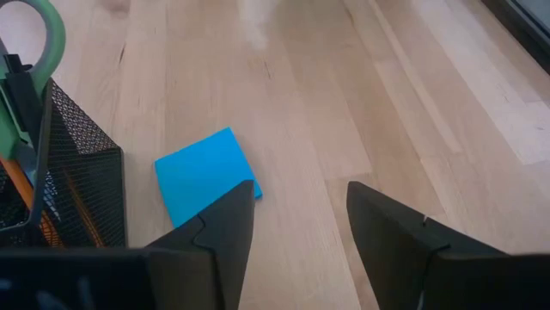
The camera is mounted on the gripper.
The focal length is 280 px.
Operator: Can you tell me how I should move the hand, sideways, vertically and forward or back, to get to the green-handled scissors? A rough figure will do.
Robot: left: 15 cm, then up: 5 cm, then forward: 7 cm
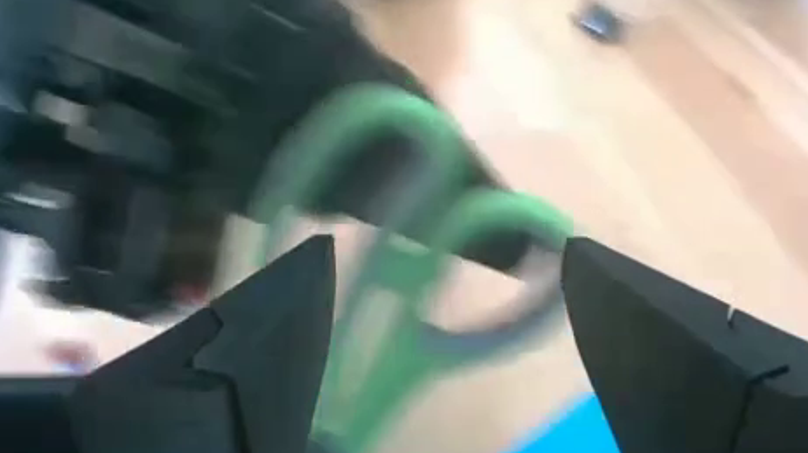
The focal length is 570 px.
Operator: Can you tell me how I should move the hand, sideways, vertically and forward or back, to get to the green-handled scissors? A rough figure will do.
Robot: left: 1 cm, then up: 2 cm, then forward: 4 cm
